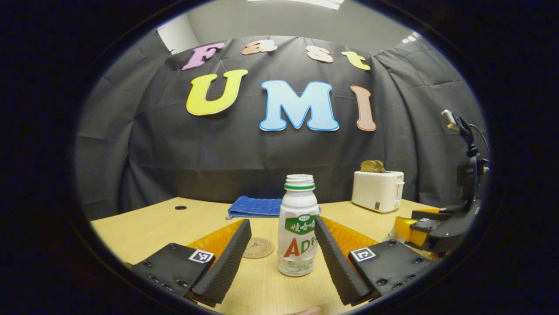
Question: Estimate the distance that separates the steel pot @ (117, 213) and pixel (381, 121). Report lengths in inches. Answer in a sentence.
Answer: No steel pot in view, so I can't say.

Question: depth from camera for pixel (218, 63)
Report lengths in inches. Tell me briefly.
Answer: 24.2 inches.

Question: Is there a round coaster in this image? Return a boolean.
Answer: True

